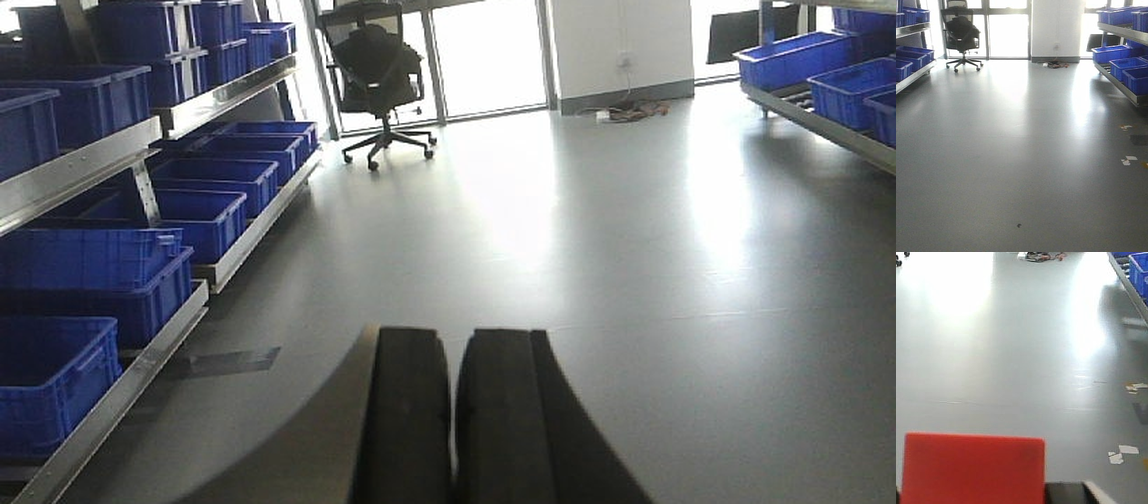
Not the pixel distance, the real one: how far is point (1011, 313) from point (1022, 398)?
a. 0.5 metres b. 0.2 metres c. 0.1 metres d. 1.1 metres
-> d
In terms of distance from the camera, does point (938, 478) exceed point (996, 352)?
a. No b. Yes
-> a
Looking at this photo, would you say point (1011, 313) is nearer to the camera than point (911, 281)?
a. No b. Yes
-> b
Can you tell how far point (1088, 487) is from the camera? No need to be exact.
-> 0.1 metres.
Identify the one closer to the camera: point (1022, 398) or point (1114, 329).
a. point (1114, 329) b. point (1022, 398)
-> b
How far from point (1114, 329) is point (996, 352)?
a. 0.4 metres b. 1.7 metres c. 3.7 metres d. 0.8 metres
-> d
